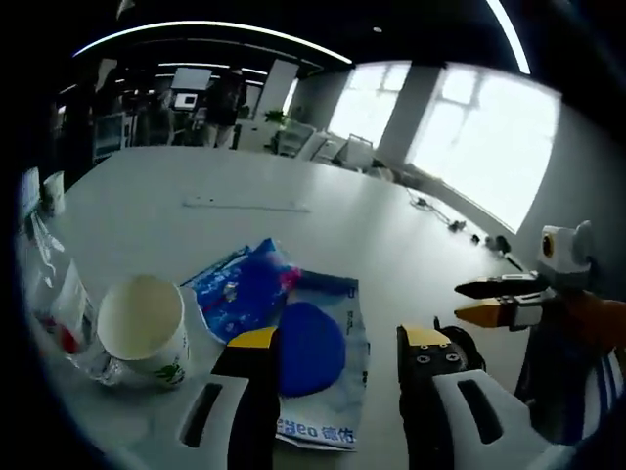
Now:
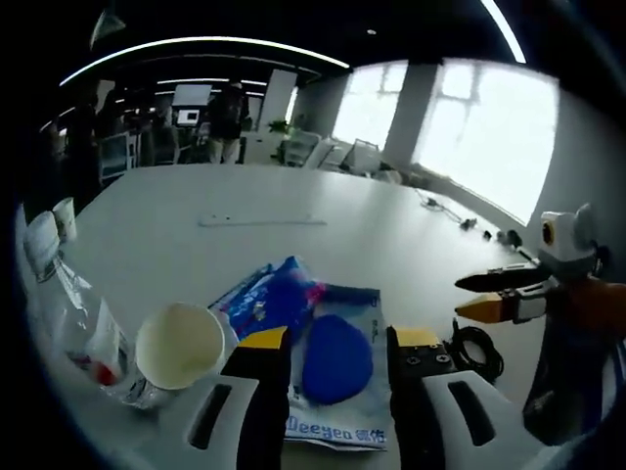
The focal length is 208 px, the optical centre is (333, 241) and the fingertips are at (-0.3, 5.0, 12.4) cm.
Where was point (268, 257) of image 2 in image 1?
[247, 239]
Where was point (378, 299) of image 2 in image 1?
[356, 289]
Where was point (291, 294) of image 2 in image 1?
[265, 277]
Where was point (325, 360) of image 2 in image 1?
[295, 349]
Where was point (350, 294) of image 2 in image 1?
[327, 282]
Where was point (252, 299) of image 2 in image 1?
[224, 278]
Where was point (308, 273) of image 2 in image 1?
[285, 258]
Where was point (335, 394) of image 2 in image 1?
[305, 387]
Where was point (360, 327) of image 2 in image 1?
[335, 317]
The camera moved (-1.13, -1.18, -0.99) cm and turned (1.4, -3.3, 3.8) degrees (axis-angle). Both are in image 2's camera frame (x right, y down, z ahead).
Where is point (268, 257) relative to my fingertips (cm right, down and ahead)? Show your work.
Same point in image 1: (247, 239)
Lens distortion: small
Corrected for the turn = (247, 239) rotated by (-1.4, 3.3, -3.8) degrees = (261, 249)
Shift in y = 249 - 257 = -8 px, too small to triangulate
Depth ≈ 33.4 cm
Right of the camera ≈ -10.8 cm
Down from the camera ≈ 2.5 cm
From the fingertips = (right, down, depth) - fingertips = (-10.8, 2.5, 33.4) - (-0.3, 5.0, 12.4) = (-10.5, -2.5, 21.0) cm
Between the fingers? no
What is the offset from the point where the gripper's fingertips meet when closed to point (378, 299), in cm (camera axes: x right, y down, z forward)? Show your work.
Same point in image 1: (356, 289)
Lens distortion: small
Corrected for the turn = (356, 289) rotated by (-1.4, 3.3, -3.8) degrees = (372, 293)
Shift in x = 372 - 378 = -6 px, too small to triangulate
Depth ≈ 27.6 cm
Right of the camera ≈ 6.2 cm
Down from the camera ≈ 7.9 cm
From the fingertips = (right, down, depth) - fingertips = (6.2, 7.9, 27.6) - (-0.3, 5.0, 12.4) = (6.5, 2.9, 15.2) cm
Between the fingers? no
